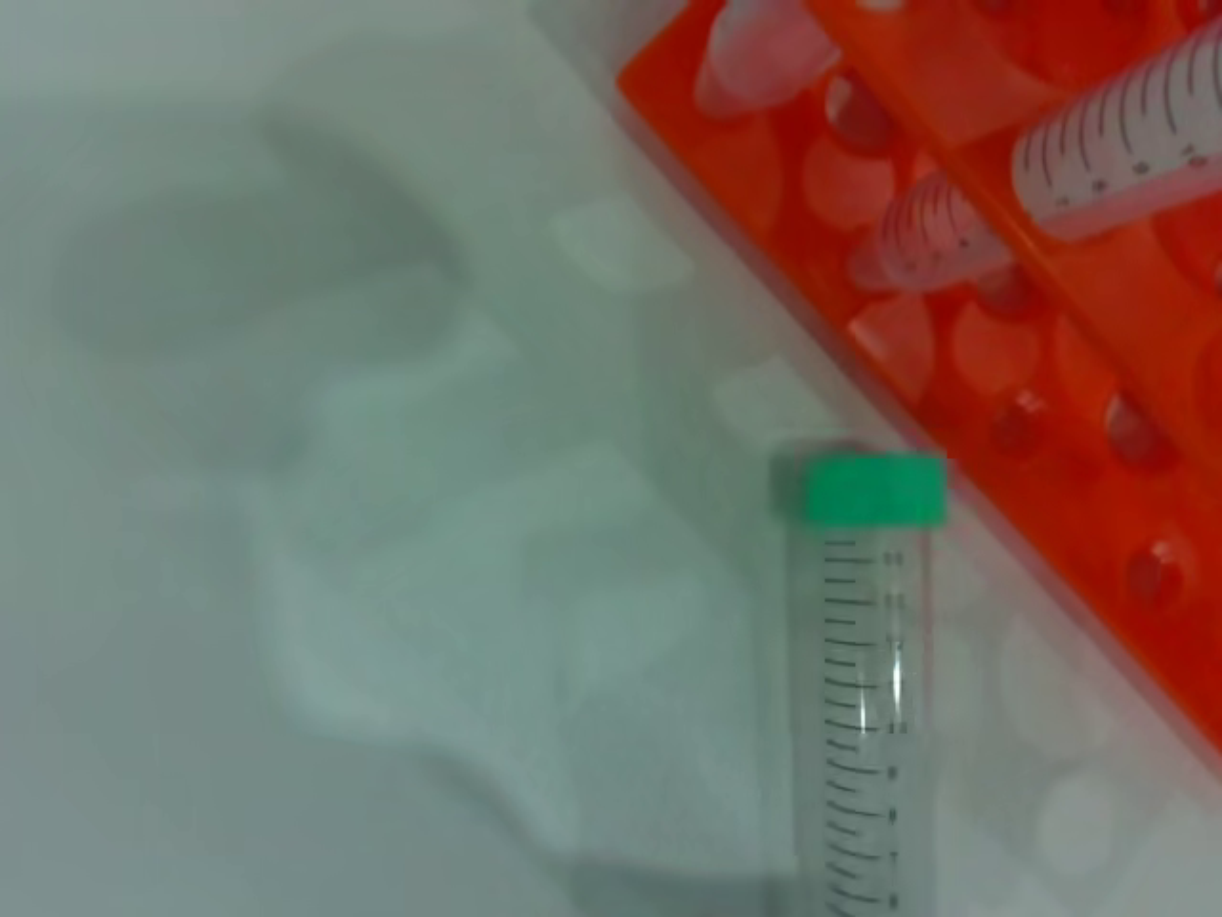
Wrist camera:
How long is the ribbed green cap, in cm?
Answer: I'd say 2.2 centimeters.
the ribbed green cap, width
I need it in cm.
Answer: It's about 1.0 centimeters across.
How far does the camera sit from the ribbed green cap, in cm?
Answer: Somewhere near 16.2 centimeters.
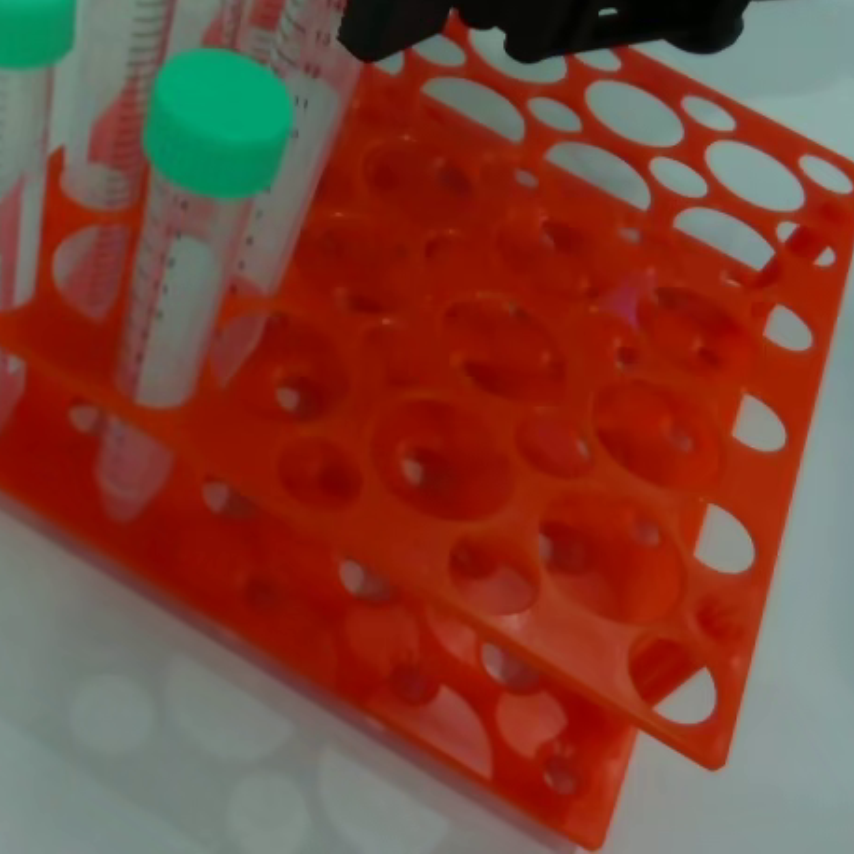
How far does the camera sit from the ribbed green cap at 219,116, in cm?
Answer: Somewhere near 14.3 centimeters.
